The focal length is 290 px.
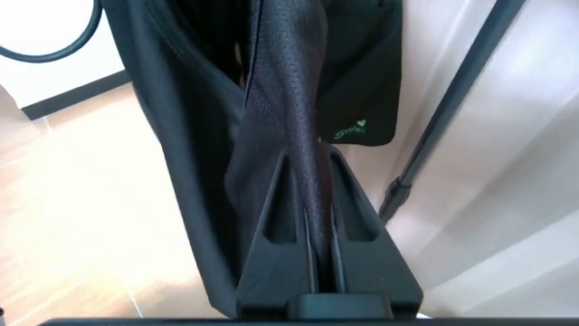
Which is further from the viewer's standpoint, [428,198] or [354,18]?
[428,198]

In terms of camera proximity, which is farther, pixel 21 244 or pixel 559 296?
pixel 21 244

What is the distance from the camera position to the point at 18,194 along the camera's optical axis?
132.8 centimetres

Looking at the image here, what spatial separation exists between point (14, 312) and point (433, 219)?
57.37 inches

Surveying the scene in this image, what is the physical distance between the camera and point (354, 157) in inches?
37.98

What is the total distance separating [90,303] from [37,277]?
255 millimetres

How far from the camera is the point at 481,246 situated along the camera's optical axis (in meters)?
0.711

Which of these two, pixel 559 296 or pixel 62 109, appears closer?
pixel 559 296

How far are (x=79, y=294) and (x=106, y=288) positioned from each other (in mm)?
95

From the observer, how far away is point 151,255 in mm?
1195

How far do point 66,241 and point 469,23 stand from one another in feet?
5.051

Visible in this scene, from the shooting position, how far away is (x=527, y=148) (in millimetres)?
547

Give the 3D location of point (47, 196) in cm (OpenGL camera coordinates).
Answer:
(-110.8, -15.1, -133.1)

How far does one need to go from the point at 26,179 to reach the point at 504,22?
6.028ft

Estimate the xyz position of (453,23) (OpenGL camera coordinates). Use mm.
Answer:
(311, 261, -542)

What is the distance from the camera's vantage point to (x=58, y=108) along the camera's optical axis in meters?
1.668

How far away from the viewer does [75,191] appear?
4.440 feet

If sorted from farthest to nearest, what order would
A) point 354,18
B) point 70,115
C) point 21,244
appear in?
point 70,115 > point 21,244 > point 354,18

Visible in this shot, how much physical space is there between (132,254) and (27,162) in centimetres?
79.8

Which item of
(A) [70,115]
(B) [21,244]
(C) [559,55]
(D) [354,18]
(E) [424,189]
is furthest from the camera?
(A) [70,115]

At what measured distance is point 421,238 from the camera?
2.904ft

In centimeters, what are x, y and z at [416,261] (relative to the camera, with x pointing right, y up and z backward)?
(41.6, -31.6, -93.9)

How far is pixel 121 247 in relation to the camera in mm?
1208
